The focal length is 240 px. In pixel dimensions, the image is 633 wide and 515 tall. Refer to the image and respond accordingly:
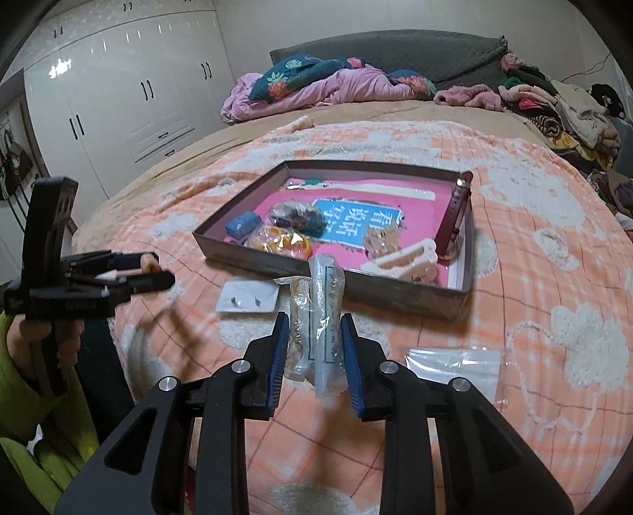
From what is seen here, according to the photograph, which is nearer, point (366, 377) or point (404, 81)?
point (366, 377)

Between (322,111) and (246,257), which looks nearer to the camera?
(246,257)

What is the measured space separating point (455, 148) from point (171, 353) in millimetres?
649

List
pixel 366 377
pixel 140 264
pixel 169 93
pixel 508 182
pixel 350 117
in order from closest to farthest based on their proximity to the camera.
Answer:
pixel 366 377 < pixel 140 264 < pixel 508 182 < pixel 350 117 < pixel 169 93

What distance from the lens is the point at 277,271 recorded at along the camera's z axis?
0.772 ft

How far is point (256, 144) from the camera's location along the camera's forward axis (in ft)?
2.320

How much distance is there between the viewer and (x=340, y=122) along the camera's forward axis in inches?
32.12

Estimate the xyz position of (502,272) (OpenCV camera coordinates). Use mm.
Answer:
(184, 12, 186)

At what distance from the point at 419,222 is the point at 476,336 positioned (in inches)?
6.14

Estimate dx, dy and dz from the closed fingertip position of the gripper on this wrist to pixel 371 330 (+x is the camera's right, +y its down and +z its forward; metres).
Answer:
(0.046, 0.021, 0.061)

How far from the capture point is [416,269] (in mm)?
184

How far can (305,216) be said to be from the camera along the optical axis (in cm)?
26.9

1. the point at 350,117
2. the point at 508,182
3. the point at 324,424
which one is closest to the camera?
the point at 324,424

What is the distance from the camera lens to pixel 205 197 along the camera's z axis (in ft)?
1.528

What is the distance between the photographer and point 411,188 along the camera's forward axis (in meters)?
0.328

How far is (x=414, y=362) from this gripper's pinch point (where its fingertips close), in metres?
0.081

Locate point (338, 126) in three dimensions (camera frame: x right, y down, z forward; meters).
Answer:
(0.080, -0.452, 0.731)

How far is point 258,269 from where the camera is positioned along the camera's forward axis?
0.249 metres

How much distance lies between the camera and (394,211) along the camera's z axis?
0.290 m

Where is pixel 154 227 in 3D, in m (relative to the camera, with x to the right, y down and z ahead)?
(-0.334, -0.069, 0.423)

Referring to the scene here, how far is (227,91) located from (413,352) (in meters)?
3.163

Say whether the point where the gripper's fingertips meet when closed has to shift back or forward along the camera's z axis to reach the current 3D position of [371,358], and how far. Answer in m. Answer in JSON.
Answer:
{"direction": "back", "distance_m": 0.048}

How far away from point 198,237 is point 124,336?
0.592 feet

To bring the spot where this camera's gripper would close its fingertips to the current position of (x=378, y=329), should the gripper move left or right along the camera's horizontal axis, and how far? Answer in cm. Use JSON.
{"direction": "right", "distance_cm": 5.1}

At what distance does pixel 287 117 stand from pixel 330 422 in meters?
1.427

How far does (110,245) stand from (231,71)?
292.8 centimetres
